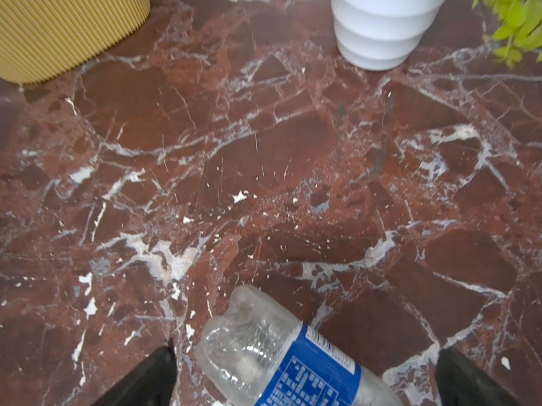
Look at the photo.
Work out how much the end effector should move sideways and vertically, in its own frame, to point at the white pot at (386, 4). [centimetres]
8cm right / 13cm up.
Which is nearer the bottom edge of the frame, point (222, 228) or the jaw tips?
The jaw tips.
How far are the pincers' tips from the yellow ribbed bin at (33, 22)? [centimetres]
40cm.
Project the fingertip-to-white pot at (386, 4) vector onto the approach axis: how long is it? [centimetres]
22cm.
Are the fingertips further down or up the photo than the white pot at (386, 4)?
Down.
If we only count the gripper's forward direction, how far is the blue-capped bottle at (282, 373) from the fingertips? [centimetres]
3cm.
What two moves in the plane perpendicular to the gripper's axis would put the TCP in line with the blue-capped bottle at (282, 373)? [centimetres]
1cm left / 5cm down.
